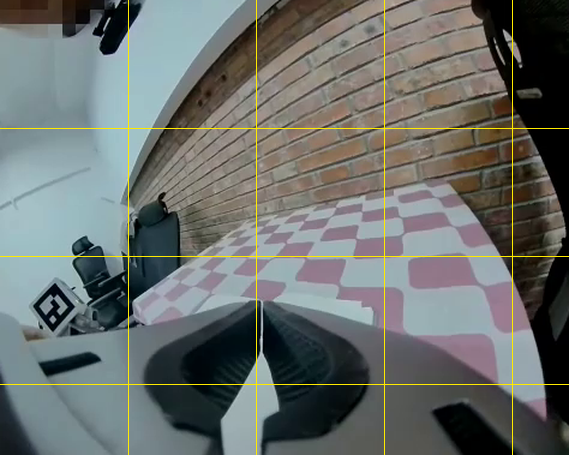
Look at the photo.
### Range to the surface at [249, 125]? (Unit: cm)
63.6 centimeters

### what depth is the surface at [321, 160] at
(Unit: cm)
57.5 centimeters

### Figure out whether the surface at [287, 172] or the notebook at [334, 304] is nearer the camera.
the notebook at [334, 304]

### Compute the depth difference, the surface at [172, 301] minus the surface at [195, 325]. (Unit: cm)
31.3 centimeters

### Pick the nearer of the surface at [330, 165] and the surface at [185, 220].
the surface at [330, 165]

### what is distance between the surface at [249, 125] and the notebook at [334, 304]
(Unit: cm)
67.5 centimeters

